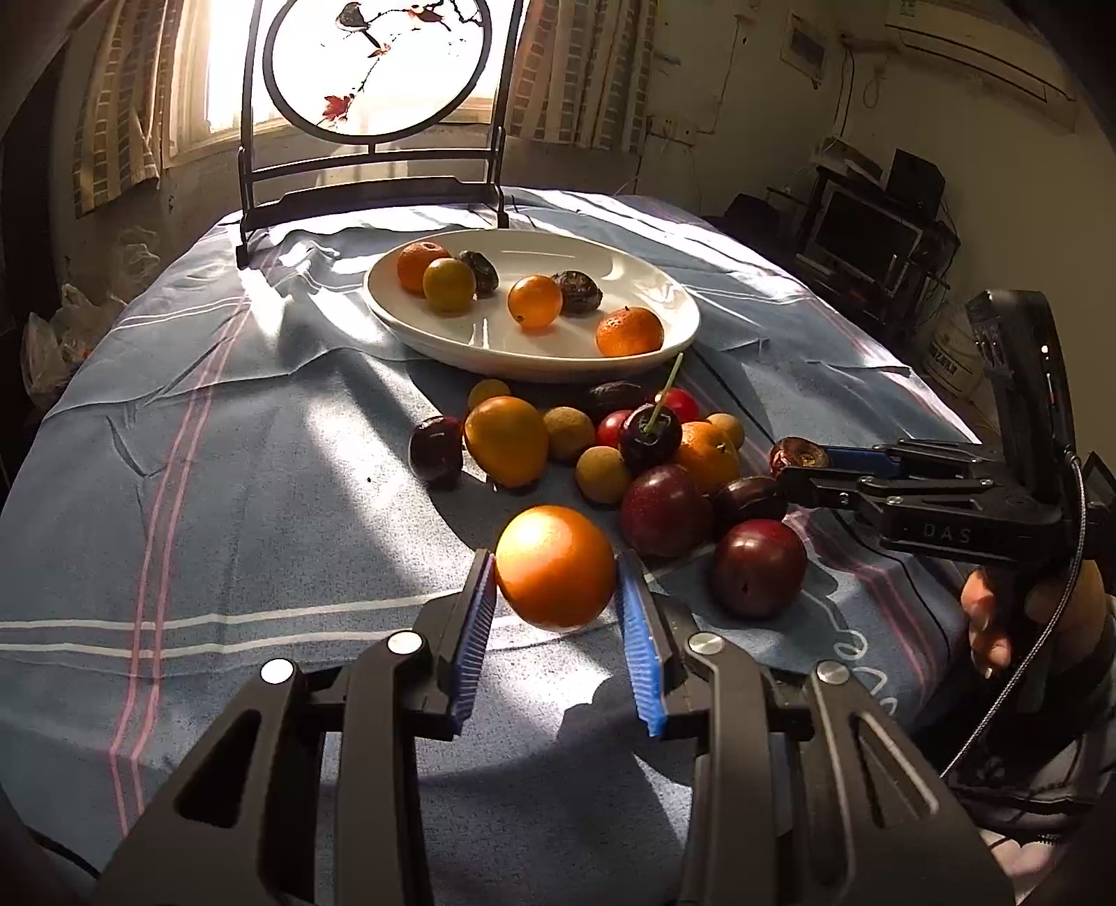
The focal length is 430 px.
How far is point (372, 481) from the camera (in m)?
0.189
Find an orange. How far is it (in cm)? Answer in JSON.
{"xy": [556, 567], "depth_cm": 10.9}
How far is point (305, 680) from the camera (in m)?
0.064
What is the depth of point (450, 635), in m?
0.082
